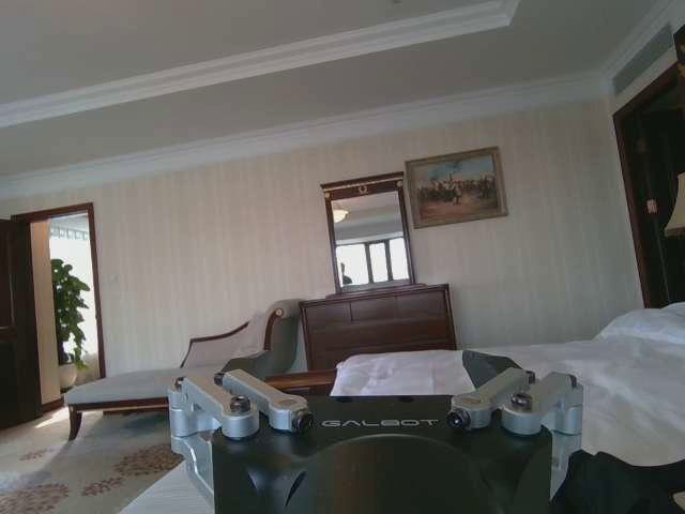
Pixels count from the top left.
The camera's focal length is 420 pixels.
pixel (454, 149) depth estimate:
3.61 m
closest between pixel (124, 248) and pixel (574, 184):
Pixel (574, 184)
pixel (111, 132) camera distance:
3.46 m
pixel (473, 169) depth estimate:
3.56 m
